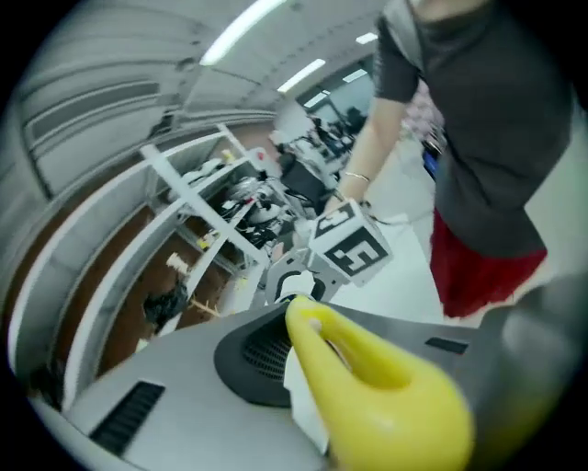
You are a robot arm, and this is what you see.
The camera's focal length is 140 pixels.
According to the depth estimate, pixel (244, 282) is 117 cm from the camera.
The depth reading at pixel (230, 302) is 113 cm.
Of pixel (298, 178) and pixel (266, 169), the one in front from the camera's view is pixel (298, 178).
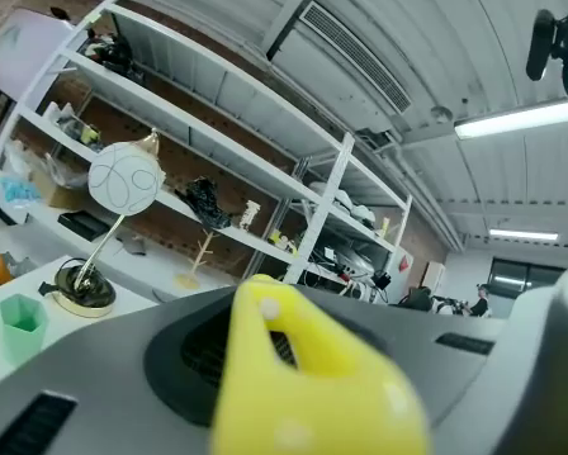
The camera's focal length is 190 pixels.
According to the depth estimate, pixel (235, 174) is 160 cm from the camera.
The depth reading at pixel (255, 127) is 154 cm.
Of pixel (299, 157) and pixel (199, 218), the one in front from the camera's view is pixel (199, 218).
